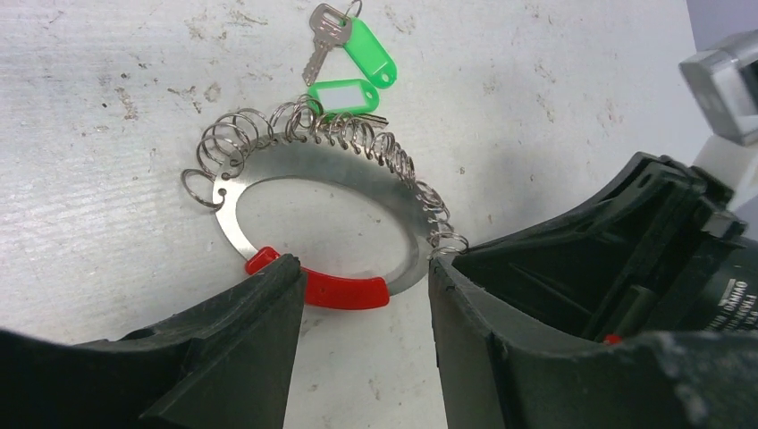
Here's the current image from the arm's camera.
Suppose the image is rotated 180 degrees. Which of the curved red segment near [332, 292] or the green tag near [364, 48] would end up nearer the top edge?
The curved red segment.
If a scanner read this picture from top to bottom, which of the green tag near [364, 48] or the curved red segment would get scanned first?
The green tag.
